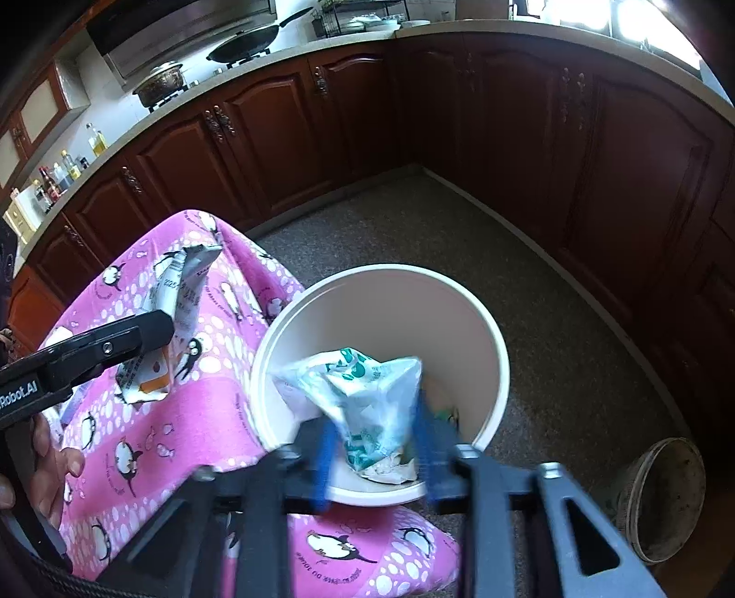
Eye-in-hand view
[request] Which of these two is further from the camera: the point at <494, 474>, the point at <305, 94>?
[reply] The point at <305, 94>.
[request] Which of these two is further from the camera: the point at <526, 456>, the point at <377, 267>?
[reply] The point at <526, 456>.
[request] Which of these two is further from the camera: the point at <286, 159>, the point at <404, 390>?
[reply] The point at <286, 159>.
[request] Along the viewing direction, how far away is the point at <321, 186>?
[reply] 1.199 metres.
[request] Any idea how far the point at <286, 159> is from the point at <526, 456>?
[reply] 1.353 metres.
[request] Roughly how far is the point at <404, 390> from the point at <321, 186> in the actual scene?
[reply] 1.308 metres.
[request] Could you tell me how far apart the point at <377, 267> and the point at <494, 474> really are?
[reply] 0.304 metres.
